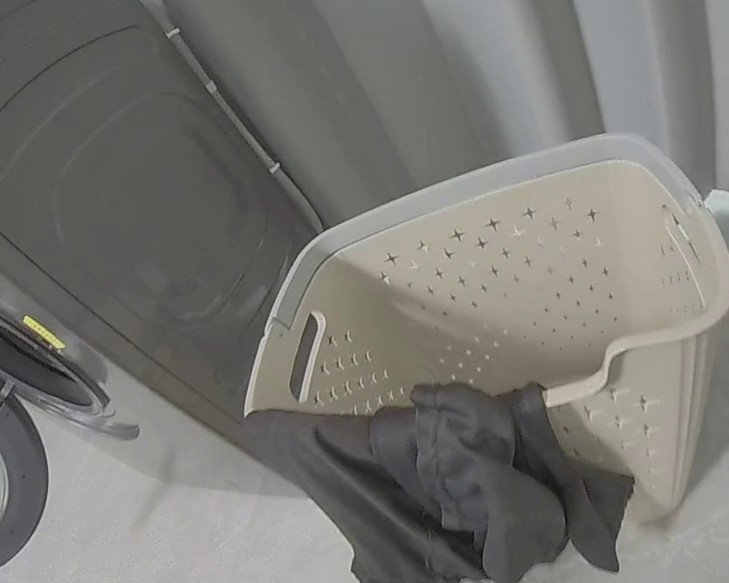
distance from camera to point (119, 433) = 741 mm
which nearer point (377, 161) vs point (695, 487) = point (695, 487)
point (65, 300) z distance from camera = 452 mm
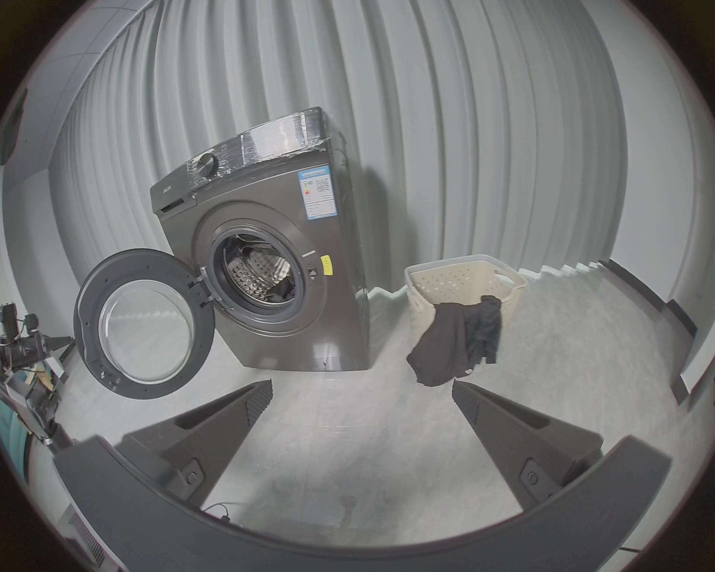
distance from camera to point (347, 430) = 549 mm
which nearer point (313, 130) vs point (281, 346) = point (313, 130)
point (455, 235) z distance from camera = 982 mm
